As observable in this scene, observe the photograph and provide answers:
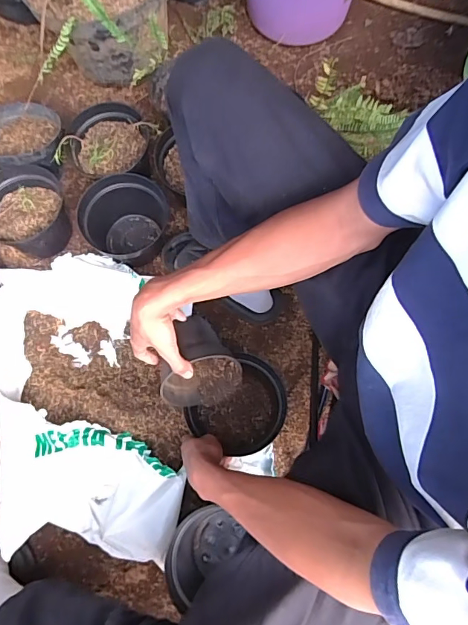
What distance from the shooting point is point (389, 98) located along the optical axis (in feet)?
3.285

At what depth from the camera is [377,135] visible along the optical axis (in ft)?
2.401

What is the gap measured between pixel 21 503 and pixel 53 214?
0.541 metres

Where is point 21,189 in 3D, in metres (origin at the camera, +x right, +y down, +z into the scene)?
(-0.434, -0.251, 0.862)

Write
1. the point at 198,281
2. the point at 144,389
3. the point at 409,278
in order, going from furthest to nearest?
the point at 144,389, the point at 198,281, the point at 409,278

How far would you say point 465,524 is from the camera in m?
0.290

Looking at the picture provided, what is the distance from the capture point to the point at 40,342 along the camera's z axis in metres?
0.843

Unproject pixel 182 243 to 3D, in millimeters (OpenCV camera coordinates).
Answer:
(-108, -144, 886)

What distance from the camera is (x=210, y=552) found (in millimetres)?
727

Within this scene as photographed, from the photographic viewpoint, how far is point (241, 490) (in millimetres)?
464

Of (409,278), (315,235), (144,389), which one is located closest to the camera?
(409,278)

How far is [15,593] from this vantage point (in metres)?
0.622

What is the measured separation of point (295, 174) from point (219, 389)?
0.344 metres

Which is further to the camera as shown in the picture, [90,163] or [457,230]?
[90,163]

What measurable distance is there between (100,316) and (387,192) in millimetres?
641

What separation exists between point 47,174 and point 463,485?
87.2cm

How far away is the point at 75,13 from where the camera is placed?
860mm

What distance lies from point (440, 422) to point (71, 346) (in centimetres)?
70.2

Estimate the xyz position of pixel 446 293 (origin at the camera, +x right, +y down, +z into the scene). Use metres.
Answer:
(0.170, -0.015, 0.343)

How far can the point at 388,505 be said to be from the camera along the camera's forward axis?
17.21 inches

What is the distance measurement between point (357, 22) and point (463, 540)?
3.818ft

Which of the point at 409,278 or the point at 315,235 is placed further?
the point at 315,235

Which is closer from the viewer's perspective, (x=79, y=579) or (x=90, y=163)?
(x=79, y=579)
